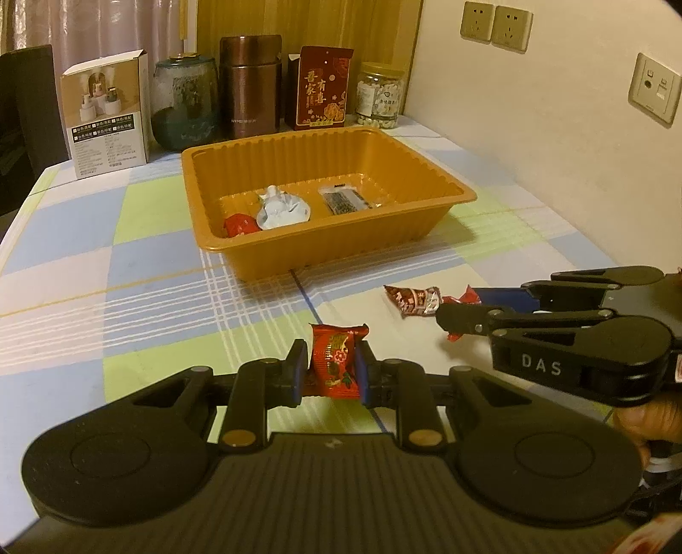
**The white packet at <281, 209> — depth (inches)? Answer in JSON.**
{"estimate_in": 11.9}

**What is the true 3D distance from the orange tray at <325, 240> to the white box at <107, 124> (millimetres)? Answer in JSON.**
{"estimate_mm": 399}

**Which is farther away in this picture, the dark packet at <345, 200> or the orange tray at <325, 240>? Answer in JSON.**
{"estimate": "dark packet"}

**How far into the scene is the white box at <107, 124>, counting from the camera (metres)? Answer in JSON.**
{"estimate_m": 0.356}

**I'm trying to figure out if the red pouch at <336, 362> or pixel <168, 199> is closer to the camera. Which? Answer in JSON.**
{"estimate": "red pouch at <336, 362>"}

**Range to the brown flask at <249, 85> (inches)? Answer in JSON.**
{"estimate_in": 18.1}

